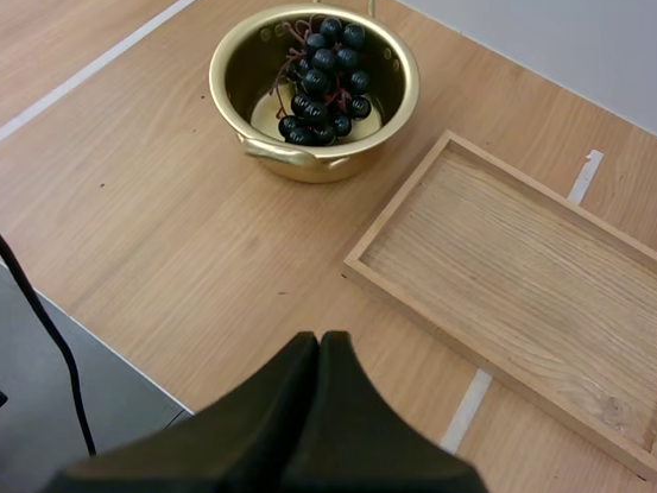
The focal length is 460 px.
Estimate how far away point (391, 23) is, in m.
0.506
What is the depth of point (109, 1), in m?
0.481
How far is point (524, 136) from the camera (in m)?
0.450
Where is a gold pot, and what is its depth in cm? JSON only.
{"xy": [247, 59], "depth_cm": 39.8}
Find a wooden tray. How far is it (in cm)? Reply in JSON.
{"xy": [577, 316], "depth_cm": 36.0}
